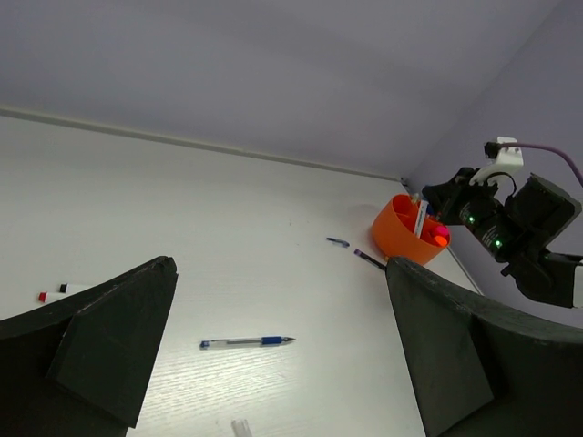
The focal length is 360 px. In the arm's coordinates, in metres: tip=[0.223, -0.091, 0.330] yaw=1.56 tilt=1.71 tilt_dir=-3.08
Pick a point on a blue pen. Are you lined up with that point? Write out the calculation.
Blue pen: pixel (221, 343)
Going straight down, the gripper lands: below the picture
Gap right in the picture ≈ 0.053 m
Gap up in the picture ≈ 0.141 m
Picture right, in the arm's axes = (cos(yaw), sin(yaw)) = (cos(1.56), sin(1.56)) = (0.011, 1.000)
Picture up, in the arm's axes = (-sin(yaw), cos(yaw)) = (-1.000, 0.011)
Move = gap right × picture right + gap up × picture up = 0.053 × (0.011, 1.000) + 0.141 × (-1.000, 0.011) = (-0.140, 0.055) m
New position = tip + move = (0.223, -0.091) + (-0.140, 0.055) = (0.083, -0.036) m
Distance to move = √((-0.140)² + 0.055²) = 0.150 m
Lined up (within 0.02 m)? 0.150 ≥ 0.02, so no
